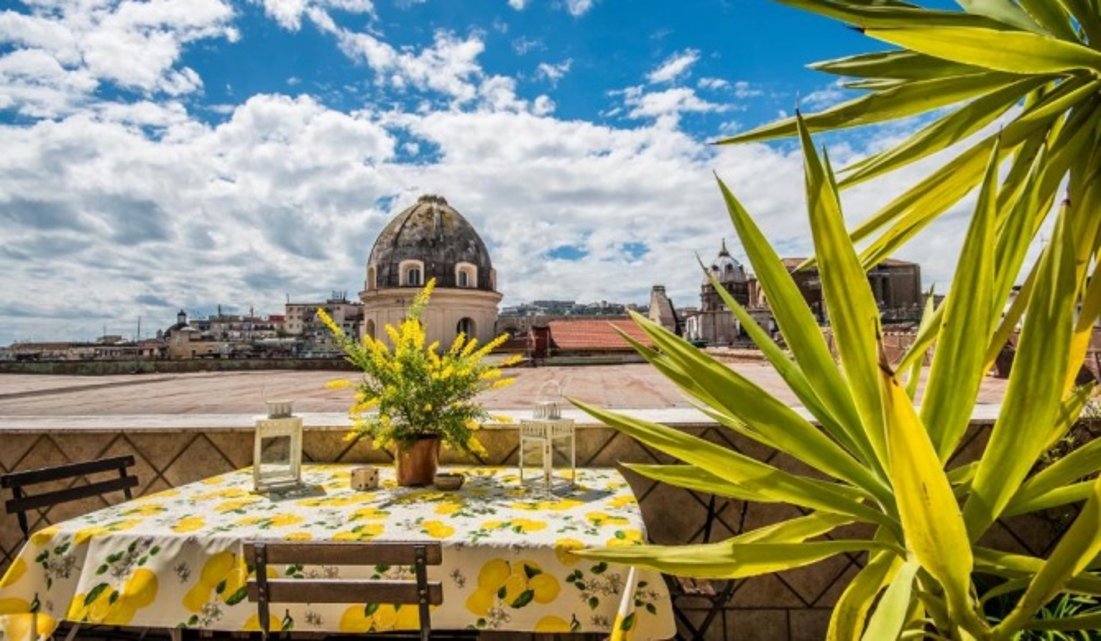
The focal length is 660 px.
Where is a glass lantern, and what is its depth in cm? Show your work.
Position in the image: (278, 449)
Endpoints: (275, 488), (281, 401)
Size in the image = √((281 - 275)² + (488 - 401)²) = 87 px
Physical size ≈ 25.1 cm
Distance = focal length · physical size / size in the image = 660 · 25.1 / 87 = 190.4 cm
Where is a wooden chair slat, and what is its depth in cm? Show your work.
Position in the image: (345, 590)
Endpoints: (248, 589), (442, 592)
Size in the image = √((442 - 248)² + (592 - 589)²) = 194 px
Physical size ≈ 37.3 cm
Distance = focal length · physical size / size in the image = 660 · 37.3 / 194 = 126.9 cm
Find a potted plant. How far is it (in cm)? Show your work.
Position in the image: (418, 391)
Endpoints: (322, 309), (472, 454)
Size in the image = √((472 - 322)² + (454 - 309)²) = 209 px
Physical size ≈ 57.9 cm
Distance = focal length · physical size / size in the image = 660 · 57.9 / 209 = 182.8 cm
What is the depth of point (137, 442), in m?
2.375
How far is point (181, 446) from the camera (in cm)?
237.1
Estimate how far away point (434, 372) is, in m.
1.831
